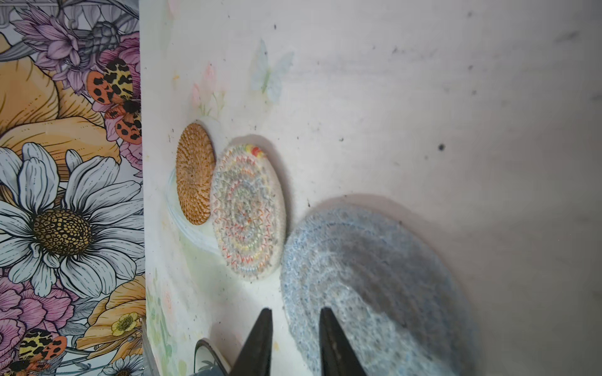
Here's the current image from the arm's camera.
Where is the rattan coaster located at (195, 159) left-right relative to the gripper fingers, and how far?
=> Left 4.2 in.
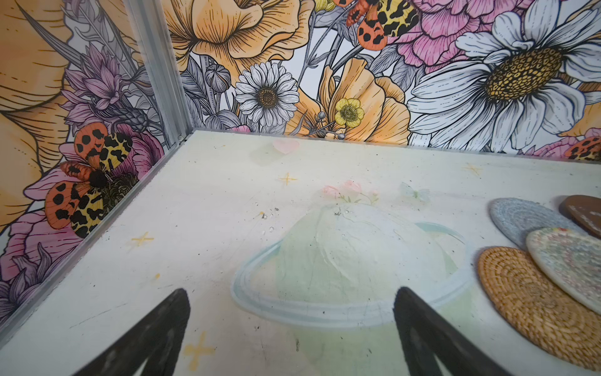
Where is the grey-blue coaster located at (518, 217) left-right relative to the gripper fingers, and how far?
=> Right 12.0 in.
